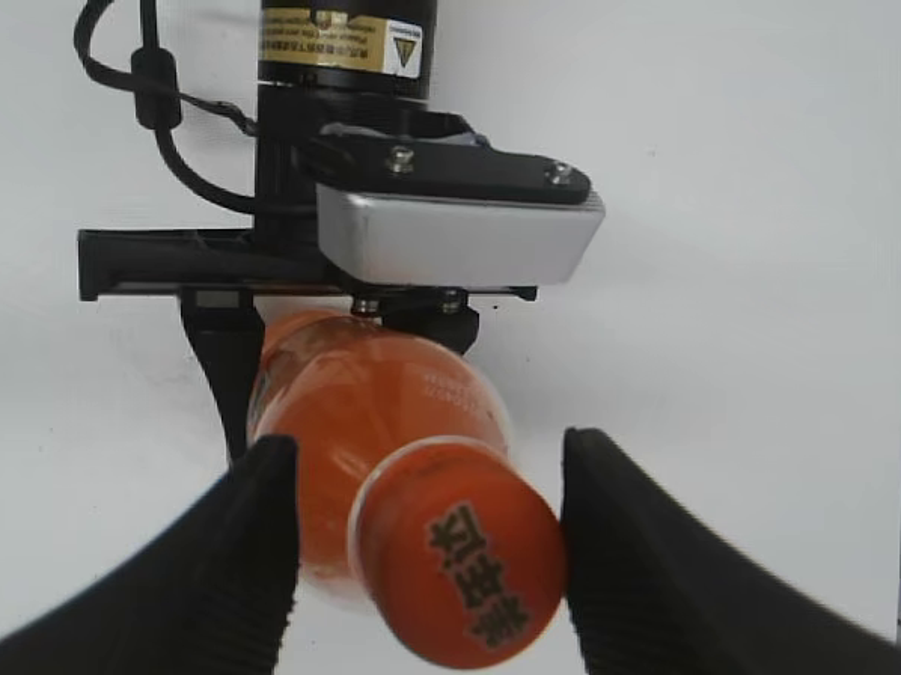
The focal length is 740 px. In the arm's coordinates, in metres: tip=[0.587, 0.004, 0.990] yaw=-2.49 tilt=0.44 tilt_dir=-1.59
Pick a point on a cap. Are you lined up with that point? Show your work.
Cap: pixel (472, 570)
Spot straight below the gripper: (436, 493)
Gap right in the picture ≈ 0.000 m
Gap up in the picture ≈ -0.006 m
Picture right, in the arm's axes = (cos(yaw), sin(yaw)) = (cos(-2.49), sin(-2.49)) = (-0.795, -0.606)
Picture up, in the arm's axes = (-sin(yaw), cos(yaw)) = (0.606, -0.795)
Move = gap right · picture right + gap up · picture up = 0.000 · (-0.795, -0.606) + (-0.006) · (0.606, -0.795) = (-0.004, 0.005) m
Goal = tip + move = (0.587, 0.004) + (-0.004, 0.005) = (0.583, 0.009) m
Length of the move = √((-0.004)² + 0.005²) = 0.006 m
Lined up (within 0.02 m)? 0.006 < 0.02, so yes
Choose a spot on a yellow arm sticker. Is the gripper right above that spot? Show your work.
Yellow arm sticker: pixel (344, 33)
Spot straight below the gripper: (436, 493)
Gap right in the picture ≈ 0.006 m, after correcting for the viewing angle (in raw pixels, the point is left of the landing spot)
Gap up in the picture ≈ 0.104 m
Picture right, in the arm's axes = (cos(yaw), sin(yaw)) = (cos(-2.49), sin(-2.49)) = (-0.795, -0.606)
Picture up, in the arm's axes = (-sin(yaw), cos(yaw)) = (0.606, -0.795)
Move = gap right · picture right + gap up · picture up = 0.006 · (-0.795, -0.606) + 0.104 · (0.606, -0.795) = (0.058, -0.086) m
Goal = tip + move = (0.587, 0.004) + (0.058, -0.086) = (0.645, -0.082) m
Length of the move = √(0.058² + (-0.086)²) = 0.104 m
Lined up (within 0.02 m)? 0.104 ≥ 0.02, so no
